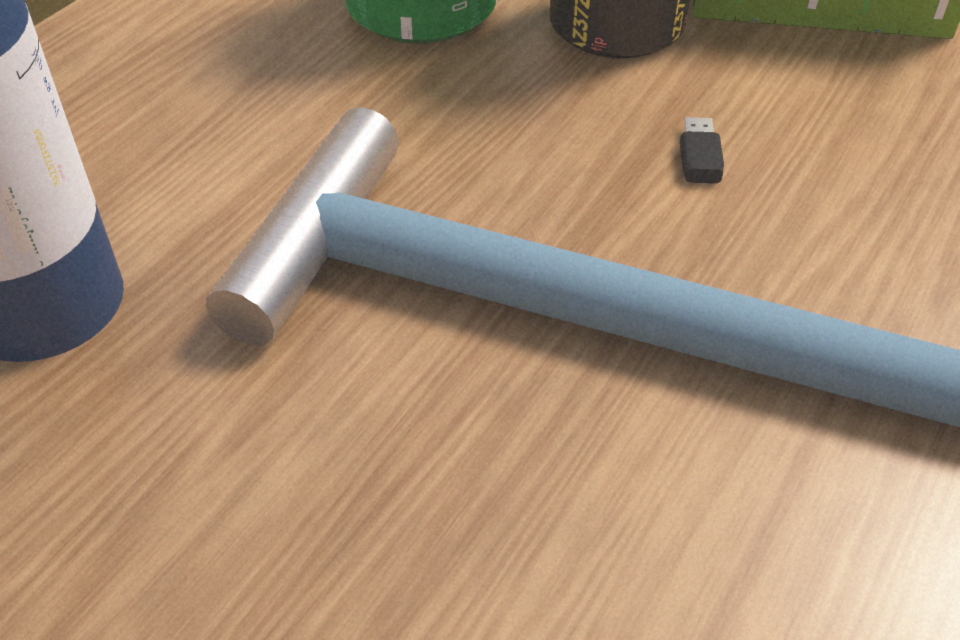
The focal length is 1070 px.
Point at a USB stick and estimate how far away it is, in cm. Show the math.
Pixel: (701, 151)
Opposite edges: (680, 150), (721, 150)
Size in pixels = 721 - 680 = 41 px
Real size ~ 1.7 cm
Distance from the camera = focal length * real size / size in pixels = 1070 * 1.7 / 41 = 44.4 cm
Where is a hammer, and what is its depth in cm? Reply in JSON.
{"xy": [554, 286], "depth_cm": 37.3}
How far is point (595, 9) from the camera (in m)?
0.483
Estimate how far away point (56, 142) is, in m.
0.337
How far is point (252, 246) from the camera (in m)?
0.381
